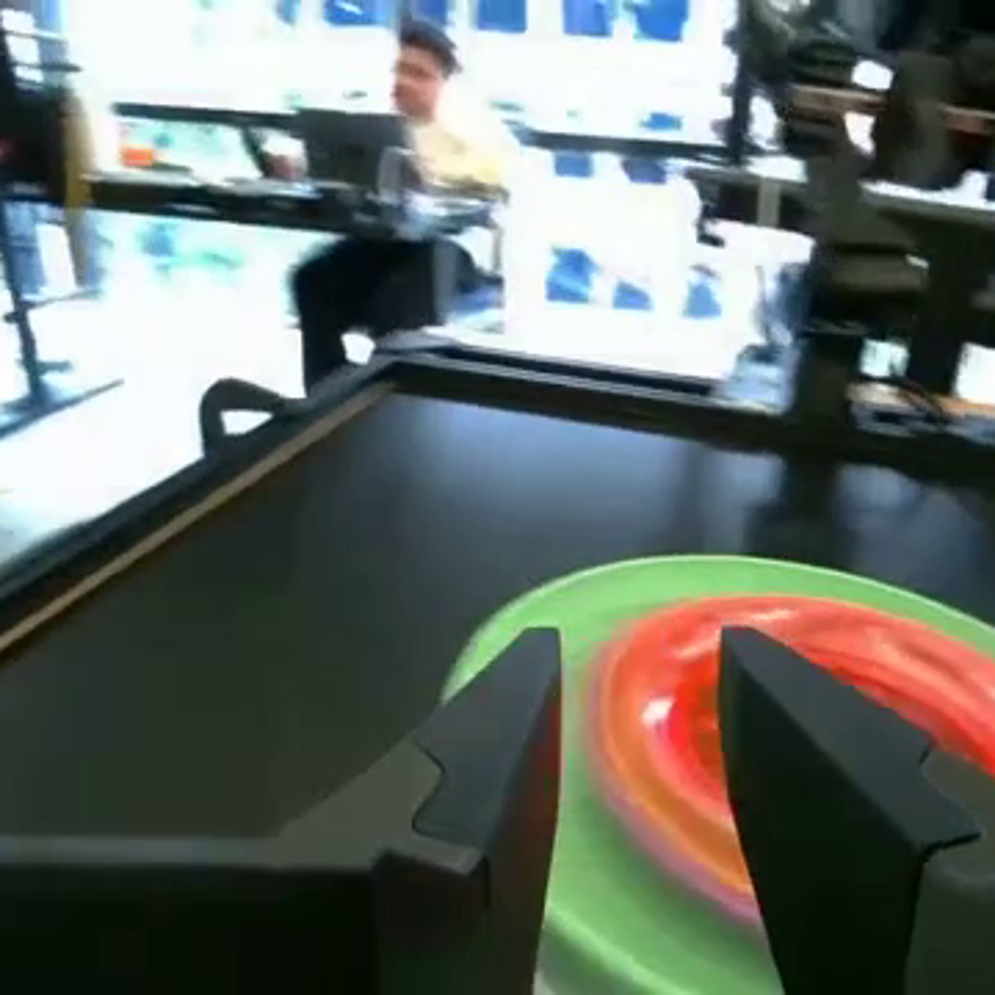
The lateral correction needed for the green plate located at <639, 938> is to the right.
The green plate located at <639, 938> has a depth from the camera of 27.2 cm.
